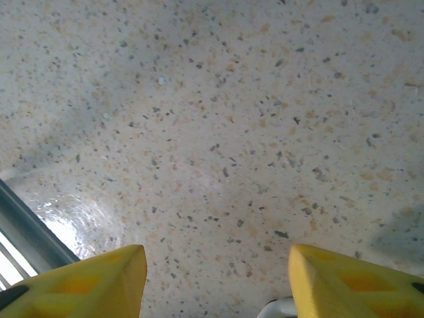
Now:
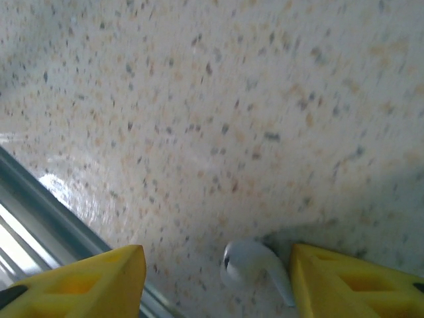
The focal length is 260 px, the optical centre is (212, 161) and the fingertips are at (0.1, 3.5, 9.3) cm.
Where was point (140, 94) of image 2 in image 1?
[164, 184]
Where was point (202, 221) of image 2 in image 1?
[220, 299]
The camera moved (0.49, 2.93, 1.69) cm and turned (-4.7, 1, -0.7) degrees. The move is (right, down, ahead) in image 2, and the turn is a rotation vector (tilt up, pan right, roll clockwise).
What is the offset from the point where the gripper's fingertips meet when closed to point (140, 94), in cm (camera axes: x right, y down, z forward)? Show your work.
Match in image 1: (164, 184)
Lens distortion: small
Without the rotation = (164, 184) rotated by (4.7, -1, 0.7) degrees = (159, 162)
Parallax in y = 162 - 94 = 68 px
Pixels from centre = 162 - 161 = 1 px
Depth = (focal length * move down - pixels from centre * move ahead) / parallax = (260 * 2.93 - 1 * 1.69) / 68 = (761.8 - 1.69) / 68 = 760.11 / 68 = 11.2 cm
Right of the camera = (x - centre x) * depth / focal length = (140 - 212) * 11.2 / 260 = -3.1 cm
Down from the camera = (y - centre y) * depth / focal length = (94 - 161) * 11.2 / 260 = -2.9 cm
Offset = (right, down, depth) - fingertips = (-3.1, -2.9, 11.2) - (0.1, 3.5, 9.3) = (-3.2, -6.4, 1.9) cm
Would closing now pinch that exact spot? no
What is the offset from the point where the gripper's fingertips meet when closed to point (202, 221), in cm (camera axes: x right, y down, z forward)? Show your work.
Match in image 1: (220, 299)
Lens distortion: small
Without the rotation = (220, 299) rotated by (4.7, -1, 0.7) degrees = (214, 273)
Parallax in y = 273 - 221 = 52 px
Pixels from centre = 273 - 161 = 112 px
Depth = (focal length * move down - pixels from centre * move ahead) / parallax = (260 * 2.93 - 112 * 1.69) / 52 = (761.8 - 189.28) / 52 = 572.52 / 52 = 11.0 cm
Right of the camera = (x - centre x) * depth / focal length = (202 - 212) * 11.0 / 260 = -0.4 cm
Down from the camera = (y - centre y) * depth / focal length = (221 - 161) * 11.0 / 260 = 2.5 cm
Offset = (right, down, depth) - fingertips = (-0.4, 2.5, 11.0) - (0.1, 3.5, 9.3) = (-0.5, -1.0, 1.7) cm
Would closing now pinch that exact spot? no
